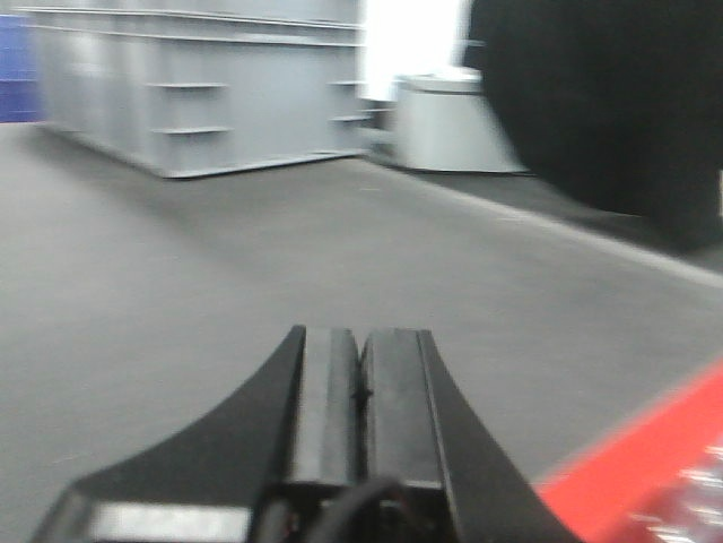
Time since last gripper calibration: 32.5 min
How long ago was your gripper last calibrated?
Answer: 32.5 minutes ago
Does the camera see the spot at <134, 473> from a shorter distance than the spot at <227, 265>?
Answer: yes
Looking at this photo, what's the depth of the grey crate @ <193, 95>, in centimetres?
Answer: 80.0
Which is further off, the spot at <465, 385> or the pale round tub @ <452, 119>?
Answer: pale round tub @ <452, 119>
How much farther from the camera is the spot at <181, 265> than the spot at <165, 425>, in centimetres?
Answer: 22.3
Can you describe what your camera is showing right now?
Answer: My dark gripper fingers are over a dark grey surface, with a grey plastic crate, a pale tub and a large black object in the background and something red at the lower right.
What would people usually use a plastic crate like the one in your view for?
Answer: Storing or carrying things
